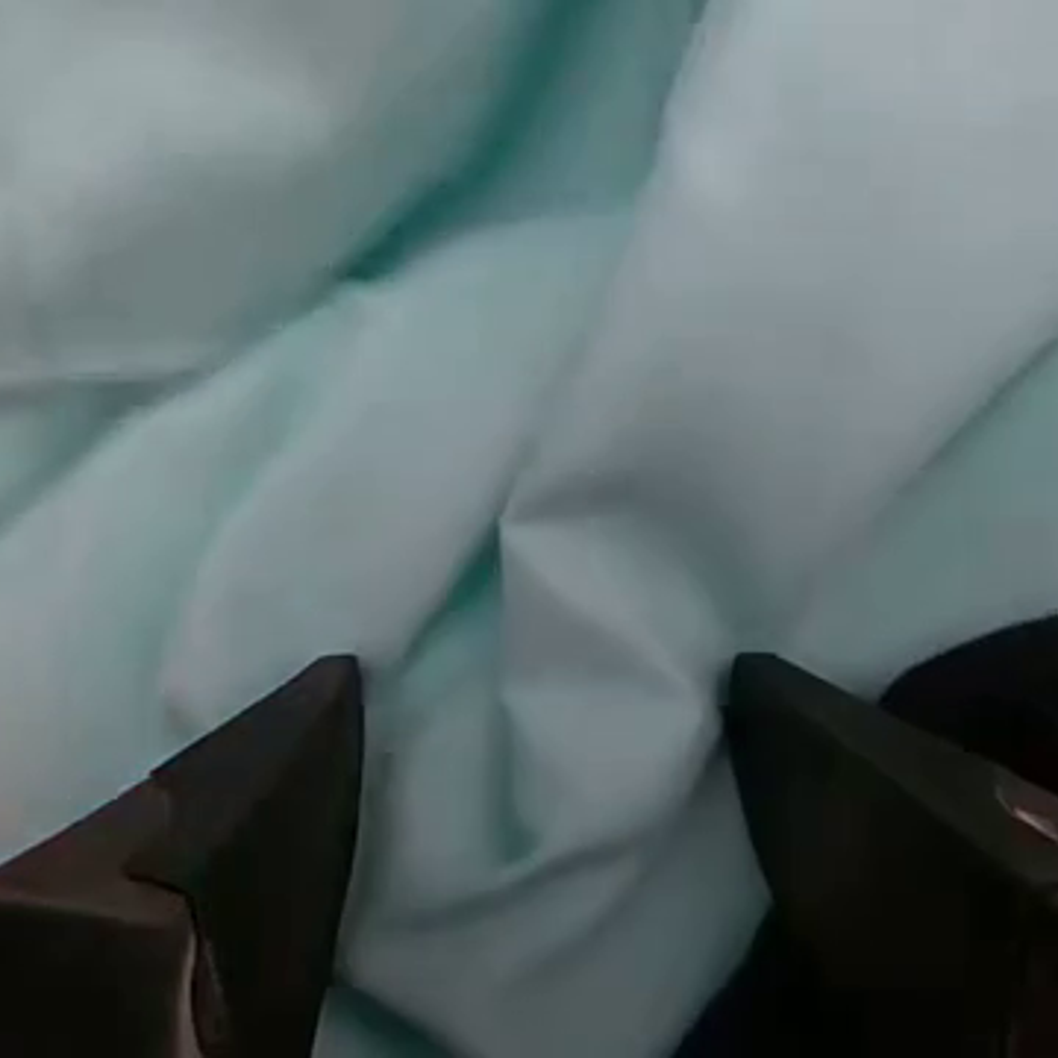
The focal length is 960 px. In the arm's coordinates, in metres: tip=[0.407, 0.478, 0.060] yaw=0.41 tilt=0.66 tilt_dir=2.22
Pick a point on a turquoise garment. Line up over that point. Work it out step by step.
Turquoise garment: at (477, 383)
Going straight down, the gripper lands at: (543, 705)
Error right in the image ≈ -0.006 m
Error up in the image ≈ 0.037 m
Image right, in the arm's axes = (cos(yaw), sin(yaw)) = (cos(0.41), sin(0.41)) = (0.917, 0.399)
Image up, in the arm's axes = (-sin(yaw), cos(yaw)) = (-0.399, 0.917)
Move = error right × image right + error up × image up = -0.006 × (0.917, 0.399) + 0.037 × (-0.399, 0.917) = (-0.020, 0.032) m
Target = tip + move = (0.407, 0.478) + (-0.020, 0.032) = (0.387, 0.510) m
Length of the move = √((-0.020)² + 0.032²) = 0.038 m
Lined up before the move (within 0.02 m)? 0.038 ≥ 0.02, so no
